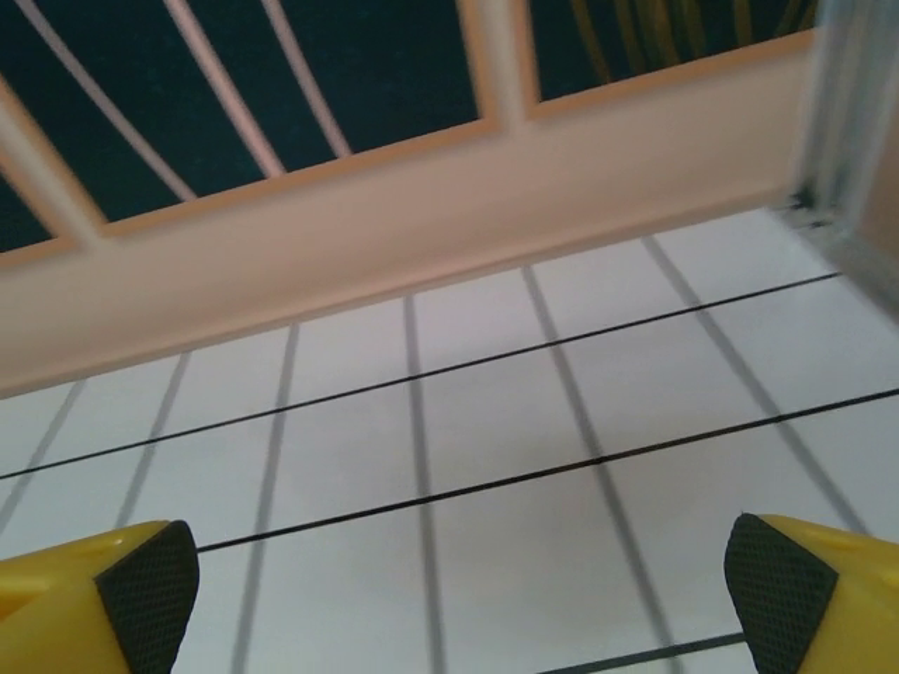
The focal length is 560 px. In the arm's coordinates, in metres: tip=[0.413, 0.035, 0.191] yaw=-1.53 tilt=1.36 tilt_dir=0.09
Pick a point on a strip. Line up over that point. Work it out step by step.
Strip: pixel (173, 181)
Where the gripper would land: below the picture
Offset right in the picture ≈ -0.227 m
Offset up in the picture ≈ 0.357 m
Picture right, in the arm's axes = (cos(yaw), sin(yaw)) = (cos(-1.53), sin(-1.53)) = (0.041, -0.999)
Picture up, in the arm's axes = (-sin(yaw), cos(yaw)) = (0.999, 0.041)
Move = offset right · picture right + offset up · picture up = -0.227 · (0.041, -0.999) + 0.357 · (0.999, 0.041) = (0.347, 0.241) m
New position = tip + move = (0.413, 0.035) + (0.347, 0.241) = (0.760, 0.276) m
Length of the move = √(0.347² + 0.241²) = 0.422 m
Lined up before the move (within 0.02 m)? 0.422 ≥ 0.02, so no
